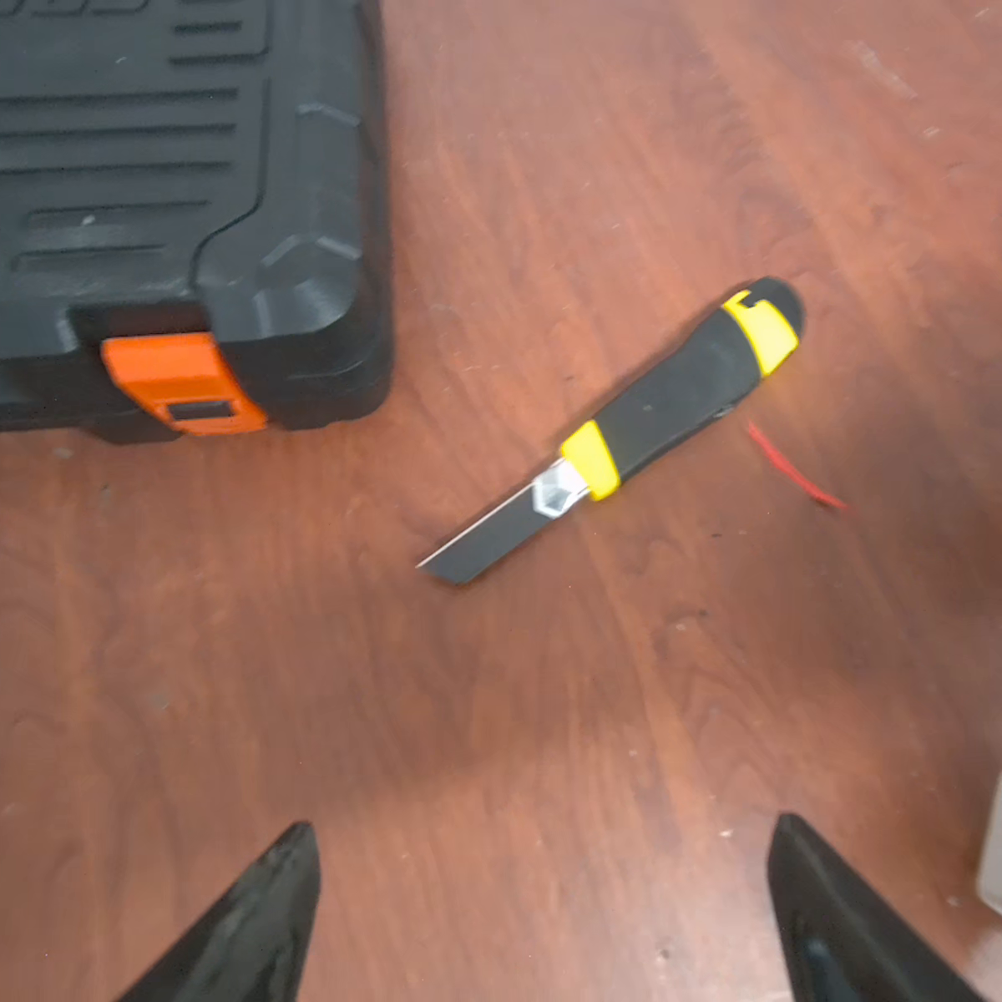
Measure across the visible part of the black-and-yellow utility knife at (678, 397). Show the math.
Actual size ≈ 20.3 cm
Opposite edges: (464, 583), (796, 296)
Size in the image = √((796 − 464)² + (583 − 296)²) = 439 px
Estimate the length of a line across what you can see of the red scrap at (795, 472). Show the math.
Actual size ≈ 5.1 cm
Opposite edges: (748, 430), (835, 508)
Size in the image = √((835 − 748)² + (508 − 430)²) = 117 px
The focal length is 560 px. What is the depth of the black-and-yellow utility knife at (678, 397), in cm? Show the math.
Depth = focal length × actual size / size in the image = 560 × 20.3 / 439 = 25.9 cm
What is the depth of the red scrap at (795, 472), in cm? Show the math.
Depth = focal length × actual size / size in the image = 560 × 5.1 / 117 = 24.4 cm
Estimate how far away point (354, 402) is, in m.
0.233
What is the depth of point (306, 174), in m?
0.203
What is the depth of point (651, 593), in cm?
24.1
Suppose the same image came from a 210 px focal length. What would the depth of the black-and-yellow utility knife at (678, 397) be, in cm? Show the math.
Depth = focal length × actual size / size in the image = 210 × 20.3 / 439 = 9.7 cm
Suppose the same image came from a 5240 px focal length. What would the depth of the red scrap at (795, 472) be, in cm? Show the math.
Depth = focal length × actual size / size in the image = 5240 × 5.1 / 117 = 228.4 cm
